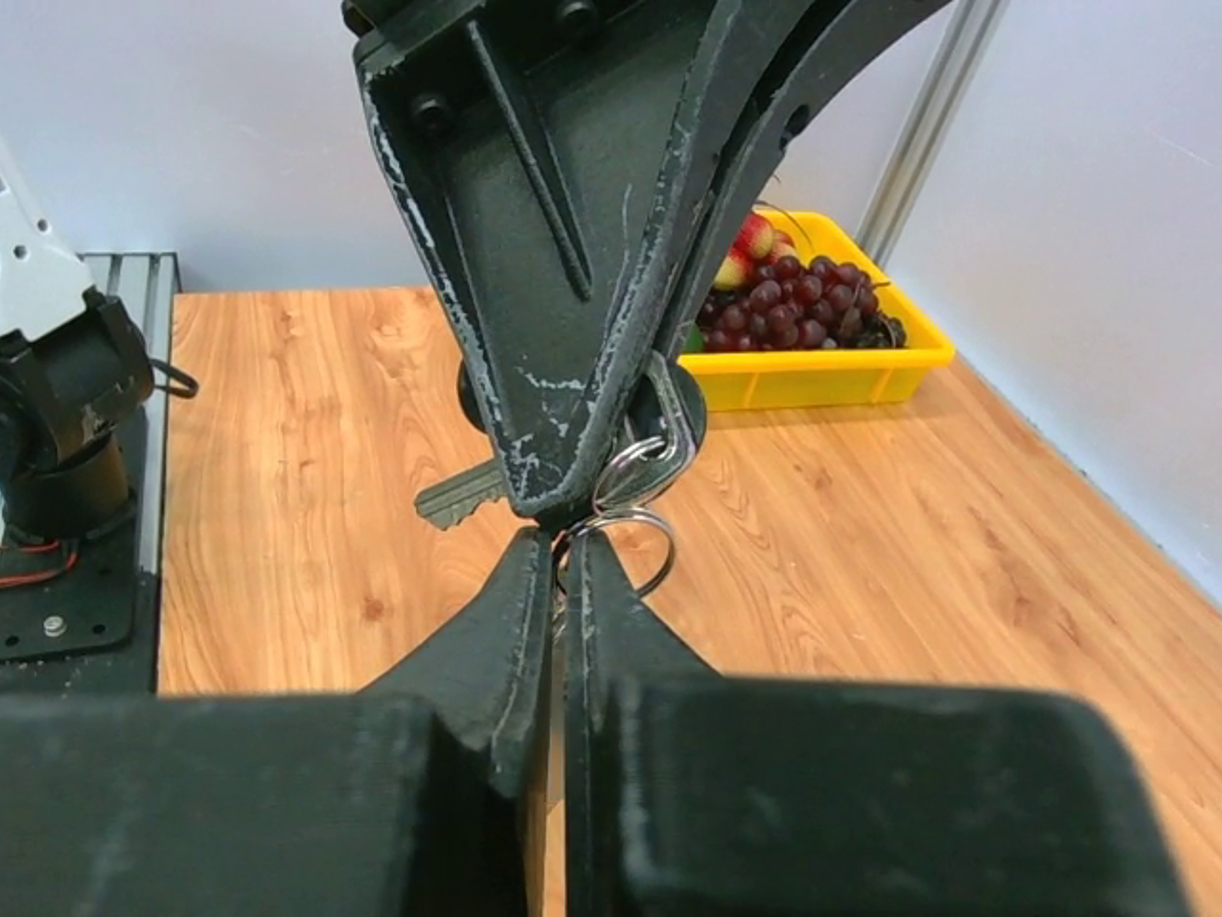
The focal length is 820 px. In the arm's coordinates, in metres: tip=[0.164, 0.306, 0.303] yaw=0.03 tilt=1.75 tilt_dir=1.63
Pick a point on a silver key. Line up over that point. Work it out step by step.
Silver key: at (474, 488)
Where the gripper would land: (526, 552)
Gap right in the image ~ -0.011 m
Gap up in the image ~ 0.003 m
Image right, in the arm's axes = (cos(yaw), sin(yaw)) = (cos(0.03), sin(0.03)) = (1.000, 0.030)
Image up, in the arm's axes = (-sin(yaw), cos(yaw)) = (-0.030, 1.000)
Move = gap right * image right + gap up * image up = -0.011 * (1.000, 0.030) + 0.003 * (-0.030, 1.000) = (-0.011, 0.003) m
Goal = tip + move = (0.164, 0.306) + (-0.011, 0.003) = (0.153, 0.309) m
Length of the move = sqrt((-0.011)**2 + 0.003**2) = 0.011 m
Lined up before moving (within 0.02 m)? 0.011 < 0.02, so yes
